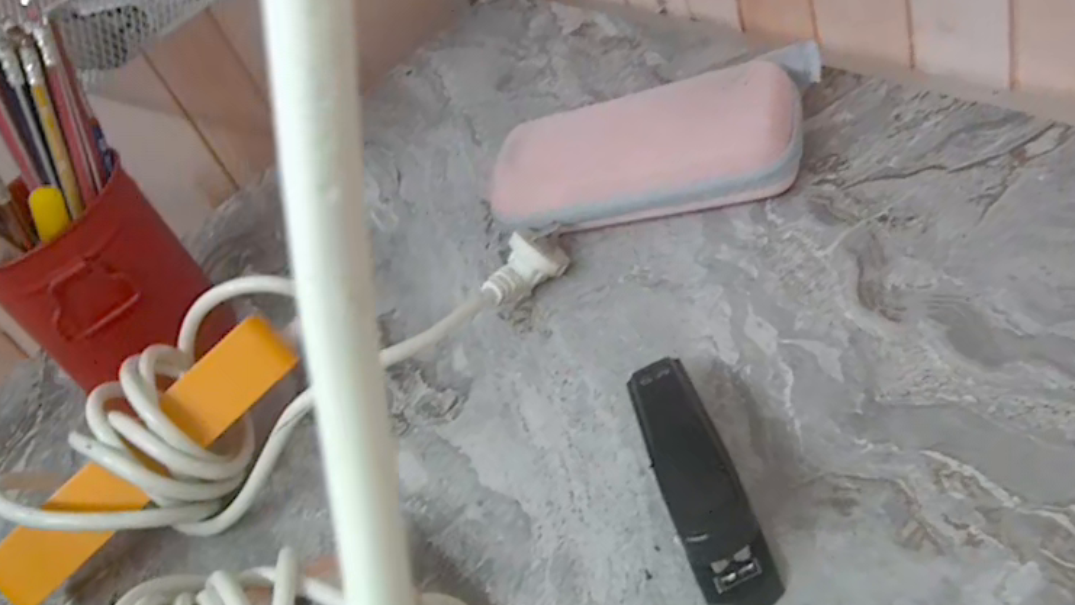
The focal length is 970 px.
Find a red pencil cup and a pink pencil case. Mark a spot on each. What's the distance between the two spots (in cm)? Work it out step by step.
Red pencil cup: pixel (97, 290), depth ~ 51.1 cm
Pink pencil case: pixel (688, 145), depth ~ 51.0 cm
Gap in the image plane ~ 31.7 cm
Depth gap = 51.1 - 51.0 = 0.1 cm
Total distance = sqrt(gap in the image plane**2 + depth gap**2) = sqrt(31.7**2 + 0.1**2) = 31.7 cm
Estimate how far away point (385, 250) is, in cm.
59.7
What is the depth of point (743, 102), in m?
0.51
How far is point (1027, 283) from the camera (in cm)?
42.6
